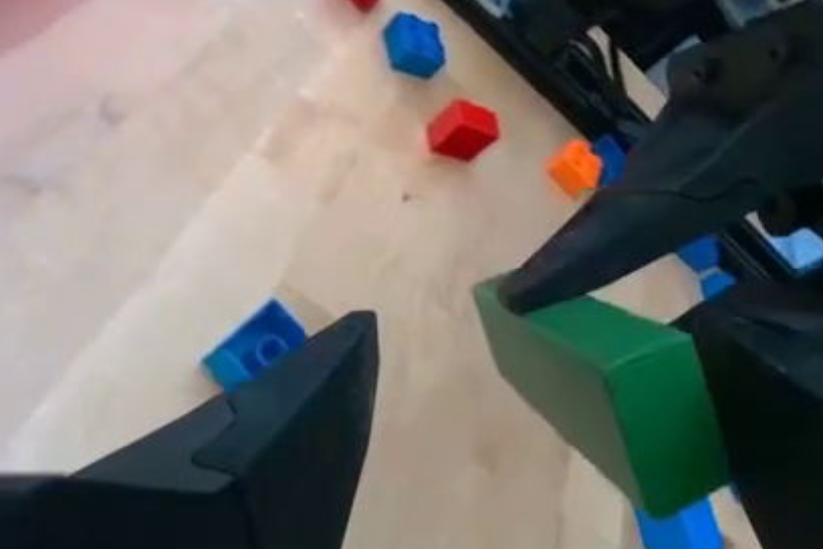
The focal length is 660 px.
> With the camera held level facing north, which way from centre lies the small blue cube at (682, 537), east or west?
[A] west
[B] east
B
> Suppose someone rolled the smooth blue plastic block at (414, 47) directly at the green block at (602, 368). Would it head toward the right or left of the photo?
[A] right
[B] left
A
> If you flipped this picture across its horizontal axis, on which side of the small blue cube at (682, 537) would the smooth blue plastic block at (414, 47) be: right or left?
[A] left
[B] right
A
